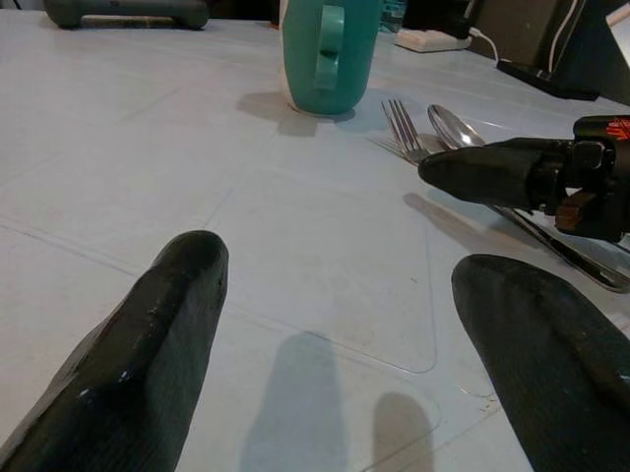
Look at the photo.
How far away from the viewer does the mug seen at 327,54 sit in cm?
27.9

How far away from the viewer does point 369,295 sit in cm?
16.9

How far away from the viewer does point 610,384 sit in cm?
5.7

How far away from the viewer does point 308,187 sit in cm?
23.6

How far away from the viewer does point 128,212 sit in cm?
19.4

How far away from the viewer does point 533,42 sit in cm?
89.2

